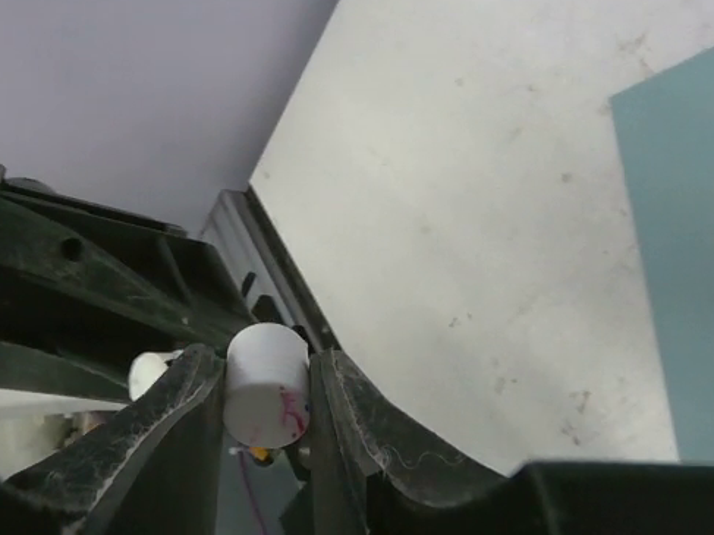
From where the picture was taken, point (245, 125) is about 76.2 cm away.
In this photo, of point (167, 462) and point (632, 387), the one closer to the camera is point (167, 462).
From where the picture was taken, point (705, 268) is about 36.0 cm away.
